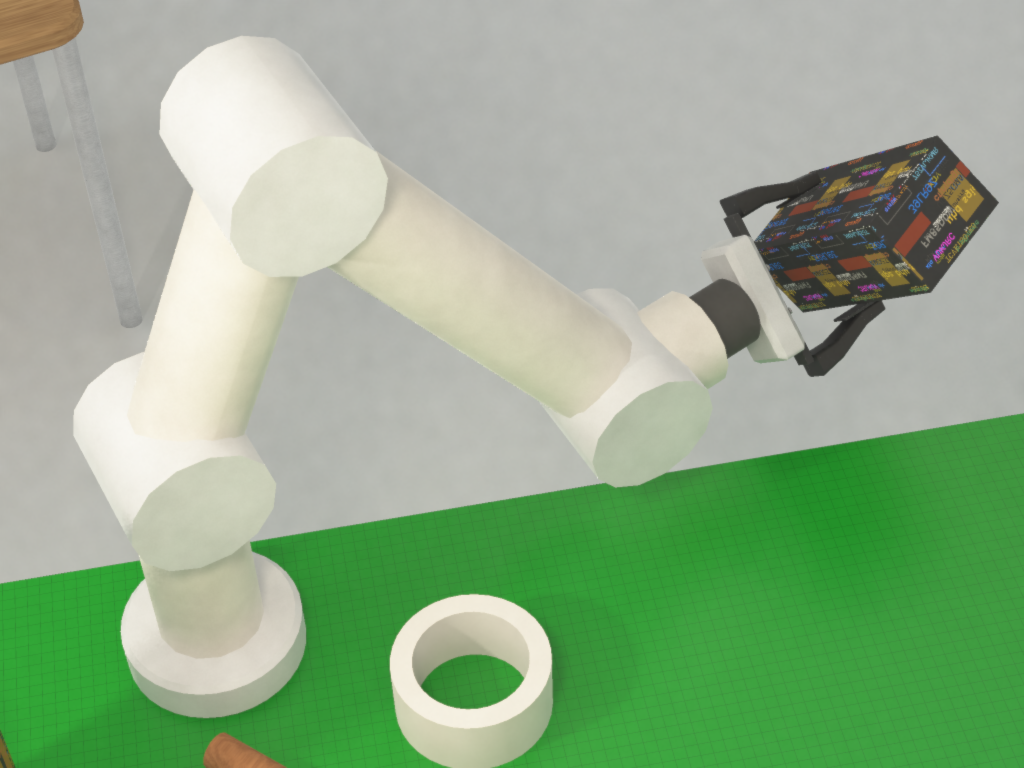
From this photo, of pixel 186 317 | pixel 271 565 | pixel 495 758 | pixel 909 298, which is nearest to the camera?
pixel 186 317

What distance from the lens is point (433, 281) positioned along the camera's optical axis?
112.1 cm

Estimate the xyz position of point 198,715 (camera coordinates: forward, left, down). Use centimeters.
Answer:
(127.2, 20.6, 21.8)

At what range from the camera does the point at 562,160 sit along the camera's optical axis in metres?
2.593

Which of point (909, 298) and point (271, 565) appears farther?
point (909, 298)

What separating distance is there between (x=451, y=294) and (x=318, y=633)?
0.307 meters

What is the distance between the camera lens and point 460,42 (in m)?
2.777

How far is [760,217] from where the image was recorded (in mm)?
2503

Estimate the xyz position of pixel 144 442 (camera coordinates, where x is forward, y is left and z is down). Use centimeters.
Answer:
(113.1, 21.4, 3.4)

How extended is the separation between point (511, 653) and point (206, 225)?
0.391 m

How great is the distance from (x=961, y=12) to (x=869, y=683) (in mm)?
1728

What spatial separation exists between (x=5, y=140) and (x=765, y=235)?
1.526 meters

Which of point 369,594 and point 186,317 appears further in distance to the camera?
point 369,594

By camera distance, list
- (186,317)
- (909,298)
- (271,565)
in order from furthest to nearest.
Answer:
(909,298) > (271,565) > (186,317)

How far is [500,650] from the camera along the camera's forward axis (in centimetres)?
129.5

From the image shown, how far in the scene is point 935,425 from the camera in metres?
2.249

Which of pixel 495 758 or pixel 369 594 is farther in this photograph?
pixel 369 594

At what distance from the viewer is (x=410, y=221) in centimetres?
109.5

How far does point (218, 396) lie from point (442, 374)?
4.007ft

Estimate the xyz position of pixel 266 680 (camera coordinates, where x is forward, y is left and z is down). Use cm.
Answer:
(126.8, 16.1, 19.4)

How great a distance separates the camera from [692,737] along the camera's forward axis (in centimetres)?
125.7

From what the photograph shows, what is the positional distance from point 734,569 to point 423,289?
35.7 cm

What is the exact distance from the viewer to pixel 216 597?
1227 mm
